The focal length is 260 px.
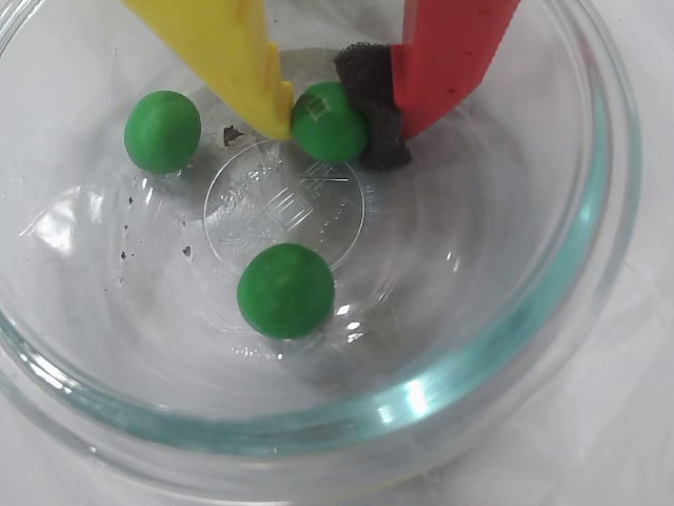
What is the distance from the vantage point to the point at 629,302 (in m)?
0.110

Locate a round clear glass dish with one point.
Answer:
(527,306)

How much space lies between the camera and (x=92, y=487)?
0.112 meters
